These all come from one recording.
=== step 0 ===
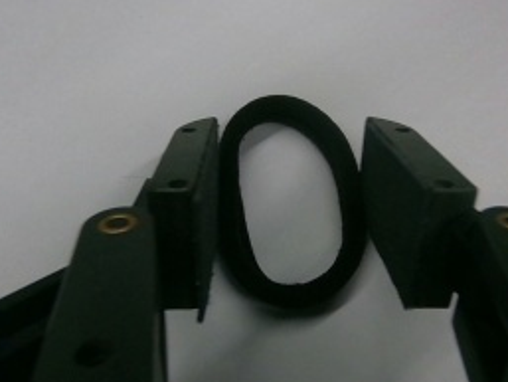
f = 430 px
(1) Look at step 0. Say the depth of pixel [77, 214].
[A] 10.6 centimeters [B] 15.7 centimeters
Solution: [A]
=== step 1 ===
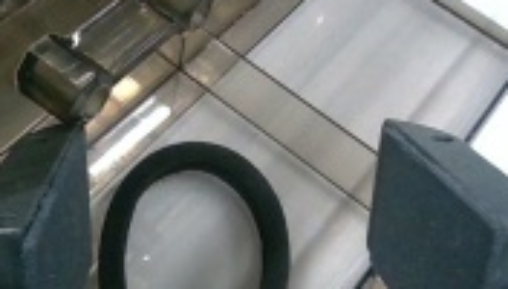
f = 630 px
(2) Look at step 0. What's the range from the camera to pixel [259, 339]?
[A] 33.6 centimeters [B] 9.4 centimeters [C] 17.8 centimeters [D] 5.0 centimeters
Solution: [B]
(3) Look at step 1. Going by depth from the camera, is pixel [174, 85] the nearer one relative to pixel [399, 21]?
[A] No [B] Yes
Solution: [B]
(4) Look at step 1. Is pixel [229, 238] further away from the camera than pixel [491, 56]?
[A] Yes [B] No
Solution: [B]
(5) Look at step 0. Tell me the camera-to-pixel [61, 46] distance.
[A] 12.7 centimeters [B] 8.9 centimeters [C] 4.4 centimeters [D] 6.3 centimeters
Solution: [A]
